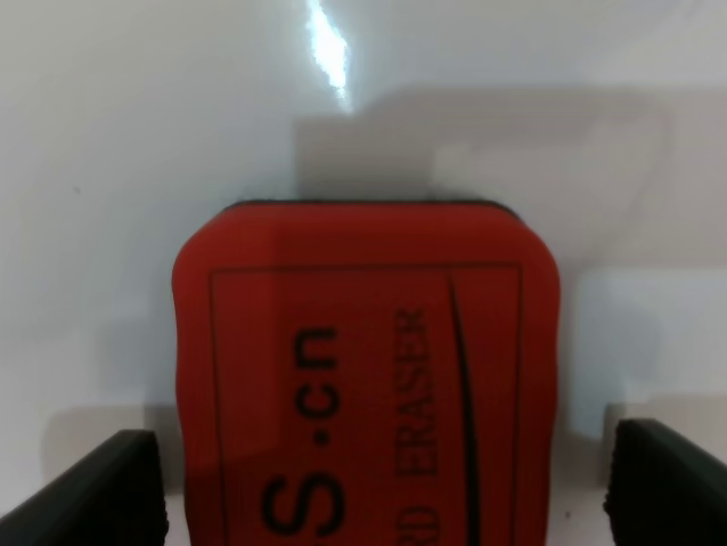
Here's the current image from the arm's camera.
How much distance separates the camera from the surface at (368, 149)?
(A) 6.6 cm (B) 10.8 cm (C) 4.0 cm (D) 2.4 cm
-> (B)
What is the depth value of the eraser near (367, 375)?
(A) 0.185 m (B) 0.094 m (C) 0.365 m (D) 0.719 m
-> (B)
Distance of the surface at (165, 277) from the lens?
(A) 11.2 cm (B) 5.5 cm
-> (A)
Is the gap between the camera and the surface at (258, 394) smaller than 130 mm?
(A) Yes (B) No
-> (A)
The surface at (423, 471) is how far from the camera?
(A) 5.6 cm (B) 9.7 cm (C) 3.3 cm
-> (B)
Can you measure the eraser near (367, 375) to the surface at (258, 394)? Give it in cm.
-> 1.5 cm
